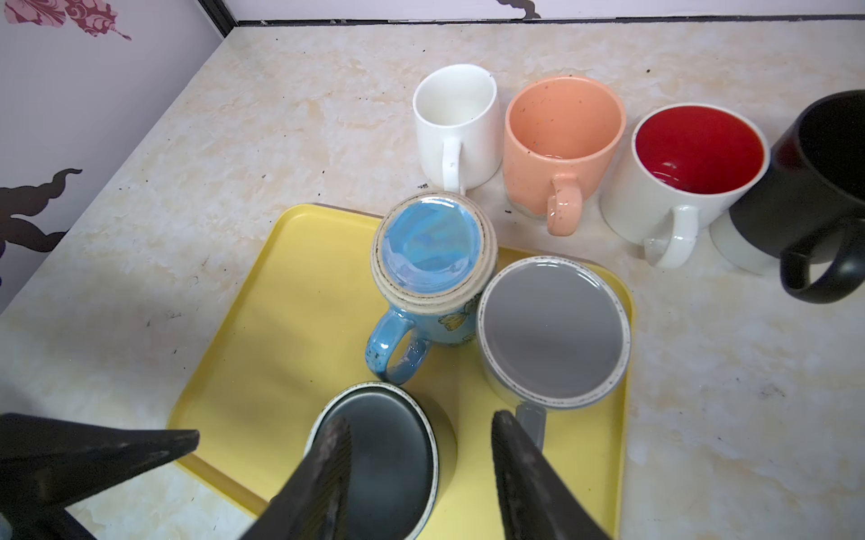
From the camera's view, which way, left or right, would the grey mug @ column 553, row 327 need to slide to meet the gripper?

left

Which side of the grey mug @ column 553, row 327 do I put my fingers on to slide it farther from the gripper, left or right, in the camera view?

left

